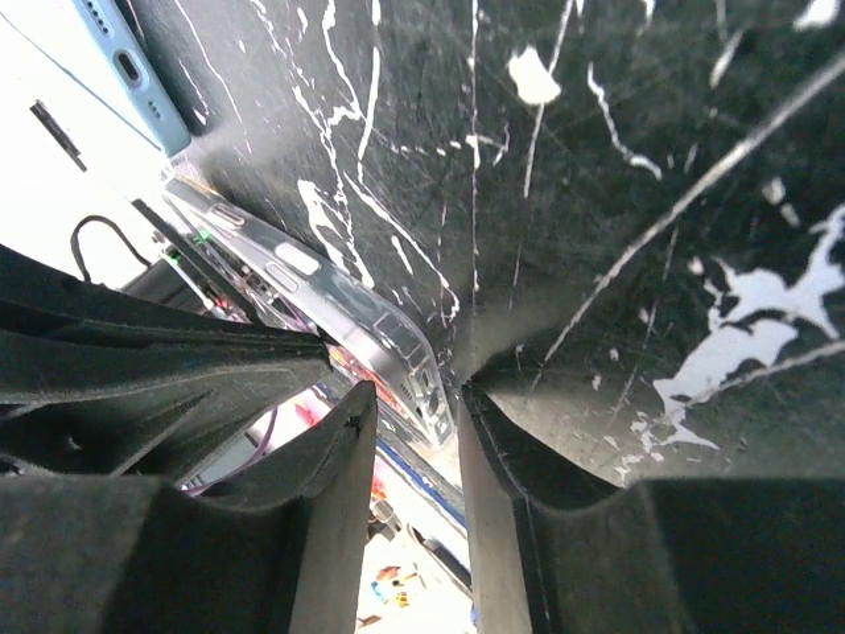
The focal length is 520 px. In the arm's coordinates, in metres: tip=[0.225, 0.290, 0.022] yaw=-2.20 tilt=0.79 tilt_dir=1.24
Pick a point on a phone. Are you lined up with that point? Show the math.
Phone: pixel (86, 36)
Where the gripper would land, going straight down: (421, 387)
Error right in the picture ≈ -0.125 m
Error up in the picture ≈ 0.053 m
Picture right, in the arm's axes = (cos(yaw), sin(yaw)) = (cos(-2.20), sin(-2.20)) = (-0.589, -0.808)
Picture up, in the arm's axes = (-sin(yaw), cos(yaw)) = (0.808, -0.589)
Move = error right · picture right + error up · picture up = -0.125 · (-0.589, -0.808) + 0.053 · (0.808, -0.589) = (0.116, 0.070) m
Target = tip + move = (0.225, 0.290) + (0.116, 0.070) = (0.341, 0.360) m
Distance to move = √(0.116² + 0.070²) = 0.135 m
Lined up (within 0.02 m)? 0.135 ≥ 0.02, so no
